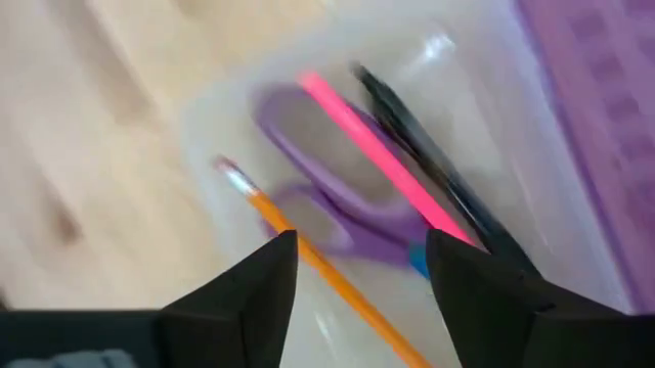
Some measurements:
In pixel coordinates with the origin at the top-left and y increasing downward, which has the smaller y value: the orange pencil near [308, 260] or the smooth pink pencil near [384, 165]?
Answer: the smooth pink pencil
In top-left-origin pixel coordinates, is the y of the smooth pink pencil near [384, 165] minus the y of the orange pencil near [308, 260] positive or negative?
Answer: negative
